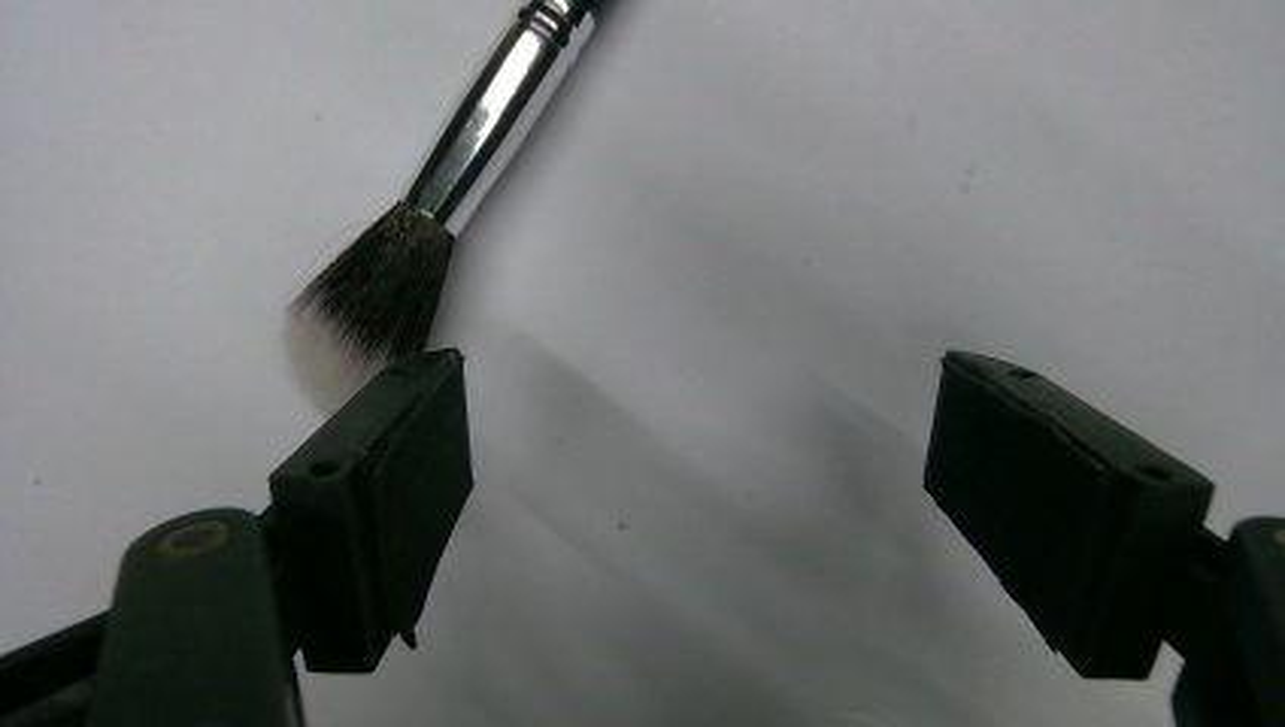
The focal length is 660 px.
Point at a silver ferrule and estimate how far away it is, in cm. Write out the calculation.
Position in the image: (540, 40)
Edges: (474, 88), (533, 125)
Apparent span = sqrt((533 - 474)^2 + (125 - 88)^2) = 70 px
Real span ≈ 1.1 cm
Distance from the camera = focal length * real span / apparent span = 660 * 1.1 / 70 = 10.4 cm
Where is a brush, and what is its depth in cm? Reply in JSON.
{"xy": [371, 295], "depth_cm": 10.9}
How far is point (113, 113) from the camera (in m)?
0.125
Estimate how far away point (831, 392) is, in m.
0.118
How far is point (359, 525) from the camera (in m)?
0.062
